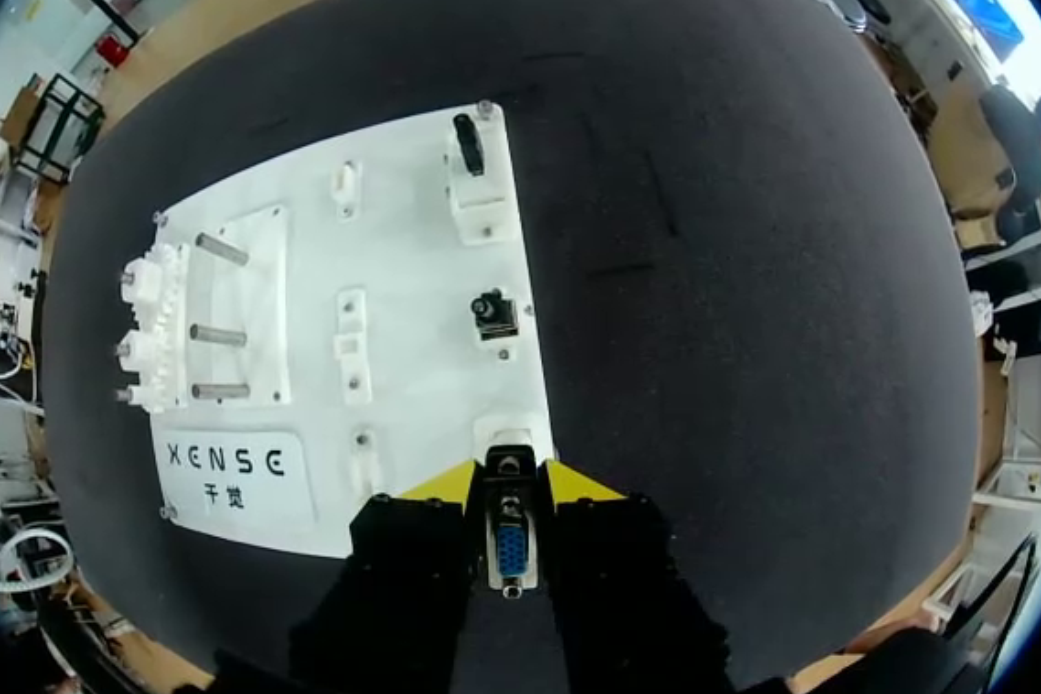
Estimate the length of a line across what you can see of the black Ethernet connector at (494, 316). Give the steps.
Real span ≈ 2.1 cm
Edge pixels: (490, 291), (498, 338)
Span in pixels = √((498 - 490)² + (338 - 291)²) = 48 px
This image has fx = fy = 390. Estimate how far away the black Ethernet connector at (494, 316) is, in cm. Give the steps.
Distance from the camera = focal length × real span / span in pixels = 390 × 2.1 / 48 = 17.1 cm
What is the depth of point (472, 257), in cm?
19.2
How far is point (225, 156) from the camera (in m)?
0.217
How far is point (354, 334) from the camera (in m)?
0.185
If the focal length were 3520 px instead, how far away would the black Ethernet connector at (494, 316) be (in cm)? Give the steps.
Distance from the camera = focal length × real span / span in pixels = 3520 × 2.1 / 48 = 154.0 cm
